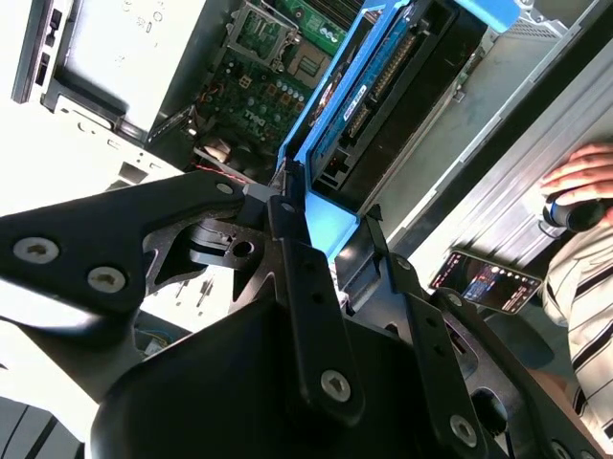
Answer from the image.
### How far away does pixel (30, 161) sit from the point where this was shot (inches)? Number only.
20.0

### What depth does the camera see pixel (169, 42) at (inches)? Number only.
11.3

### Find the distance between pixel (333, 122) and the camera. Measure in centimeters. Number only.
15.7

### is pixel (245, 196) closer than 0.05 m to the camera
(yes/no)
no

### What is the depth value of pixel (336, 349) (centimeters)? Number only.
7.2

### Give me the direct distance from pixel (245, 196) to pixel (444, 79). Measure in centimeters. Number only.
8.5

